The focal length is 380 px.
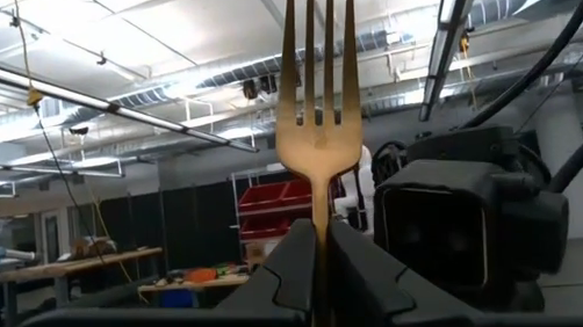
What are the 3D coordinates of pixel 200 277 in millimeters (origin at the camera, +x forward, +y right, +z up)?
(2909, -714, -896)

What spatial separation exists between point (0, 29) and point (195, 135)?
232.3cm

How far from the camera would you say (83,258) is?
3.457m

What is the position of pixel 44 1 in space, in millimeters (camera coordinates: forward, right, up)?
(2917, -1903, 1248)

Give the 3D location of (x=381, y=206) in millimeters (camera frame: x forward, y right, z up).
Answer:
(176, 42, -21)

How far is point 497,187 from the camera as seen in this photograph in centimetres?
15.8

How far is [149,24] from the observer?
3.374 m

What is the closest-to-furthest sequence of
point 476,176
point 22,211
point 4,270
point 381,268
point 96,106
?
1. point 381,268
2. point 476,176
3. point 4,270
4. point 96,106
5. point 22,211

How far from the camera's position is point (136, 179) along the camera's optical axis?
5217mm

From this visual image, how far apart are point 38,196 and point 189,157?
6.782 ft

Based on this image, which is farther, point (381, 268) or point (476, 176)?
point (476, 176)

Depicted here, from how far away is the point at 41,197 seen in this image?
197.12 inches

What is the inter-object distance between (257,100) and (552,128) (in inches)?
151.63

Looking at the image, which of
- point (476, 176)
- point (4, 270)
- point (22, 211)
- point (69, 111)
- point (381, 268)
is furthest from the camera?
point (22, 211)

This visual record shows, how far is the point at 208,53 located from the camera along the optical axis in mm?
3926

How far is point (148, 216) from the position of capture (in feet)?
15.400

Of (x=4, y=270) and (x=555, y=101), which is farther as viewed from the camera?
(x=555, y=101)

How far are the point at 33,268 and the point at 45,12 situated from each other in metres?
2.115

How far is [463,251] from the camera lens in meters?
0.158

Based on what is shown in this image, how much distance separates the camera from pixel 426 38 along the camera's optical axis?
12.204ft

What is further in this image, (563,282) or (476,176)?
(563,282)

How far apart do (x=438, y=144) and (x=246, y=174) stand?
4.646m

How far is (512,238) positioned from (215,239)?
4439 mm
